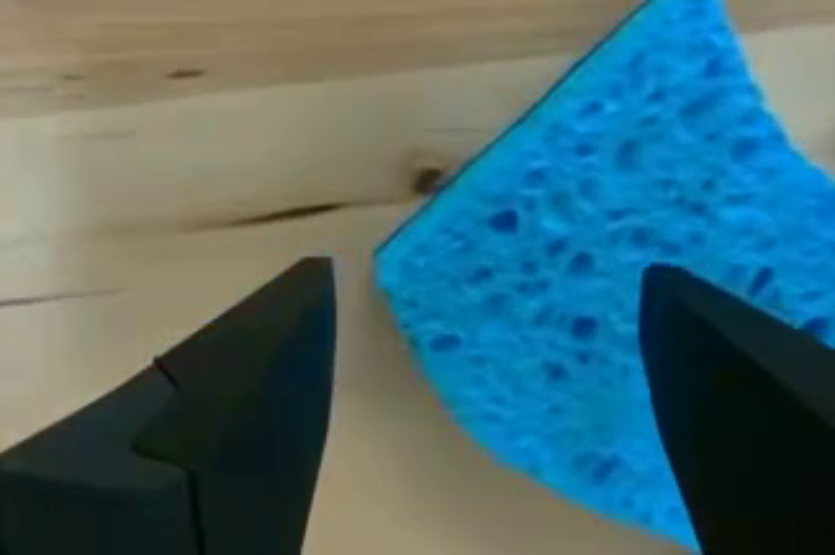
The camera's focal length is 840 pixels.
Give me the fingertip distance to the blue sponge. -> approx. 29 millimeters
